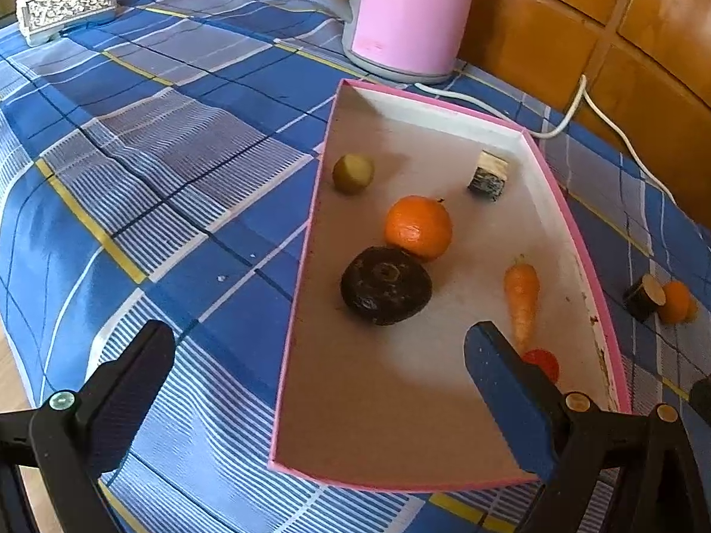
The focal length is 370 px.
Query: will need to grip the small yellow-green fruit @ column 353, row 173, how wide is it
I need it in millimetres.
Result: 26 mm
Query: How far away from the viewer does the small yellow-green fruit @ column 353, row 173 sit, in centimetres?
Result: 23.1 cm
